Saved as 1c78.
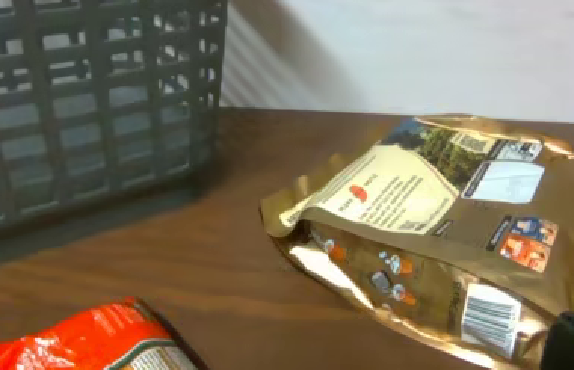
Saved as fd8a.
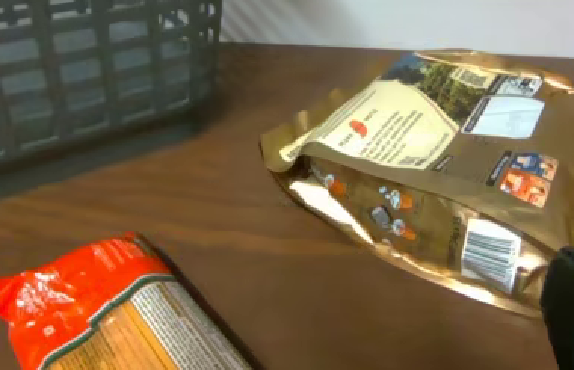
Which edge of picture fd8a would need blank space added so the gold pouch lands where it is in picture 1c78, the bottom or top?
top
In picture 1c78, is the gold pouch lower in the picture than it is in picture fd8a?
yes
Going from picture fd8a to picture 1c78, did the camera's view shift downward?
no
